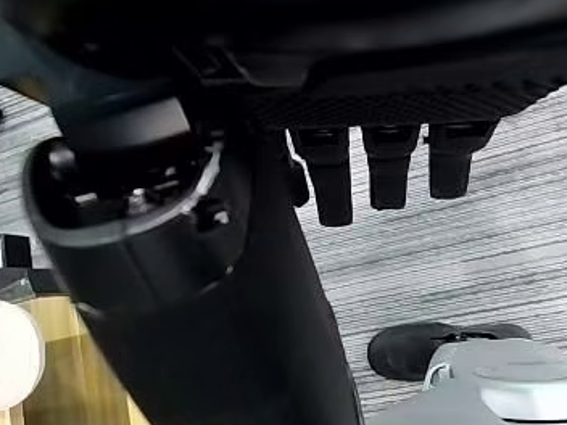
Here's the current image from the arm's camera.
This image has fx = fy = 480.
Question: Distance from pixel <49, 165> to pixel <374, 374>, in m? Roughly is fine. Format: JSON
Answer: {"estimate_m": 0.57}

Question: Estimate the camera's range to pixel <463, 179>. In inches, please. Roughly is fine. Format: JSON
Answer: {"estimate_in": 6}

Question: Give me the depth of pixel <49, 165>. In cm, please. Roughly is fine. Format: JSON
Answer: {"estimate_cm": 6}

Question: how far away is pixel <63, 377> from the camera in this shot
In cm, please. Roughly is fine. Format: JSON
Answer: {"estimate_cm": 62}

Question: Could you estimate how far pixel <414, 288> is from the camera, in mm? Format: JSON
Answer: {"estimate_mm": 575}

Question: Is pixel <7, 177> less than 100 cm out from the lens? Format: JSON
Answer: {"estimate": true}

